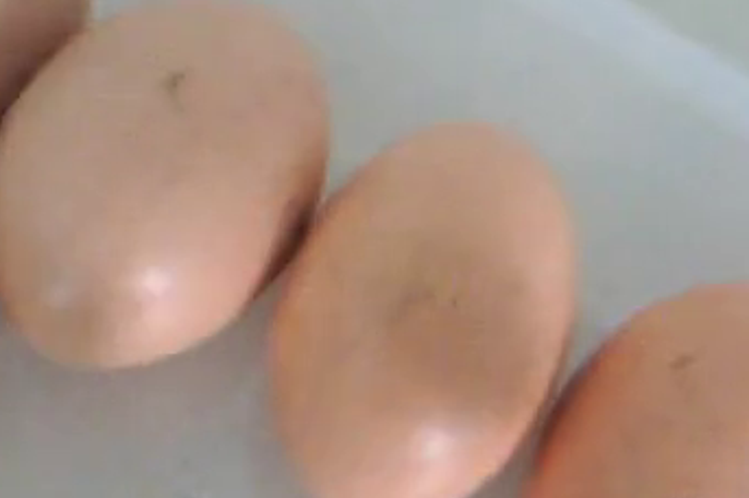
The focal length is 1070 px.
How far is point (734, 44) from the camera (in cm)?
22.1
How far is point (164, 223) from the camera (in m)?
0.138
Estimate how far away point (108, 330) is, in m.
0.137
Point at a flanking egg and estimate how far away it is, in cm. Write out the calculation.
Location: (151, 175)
Edges: (19, 326), (288, 27)
Size in the image = √((288 - 19)² + (326 - 27)²) = 402 px
Real size ≈ 5.4 cm
Depth = focal length × real size / size in the image = 1070 × 5.4 / 402 = 14.4 cm
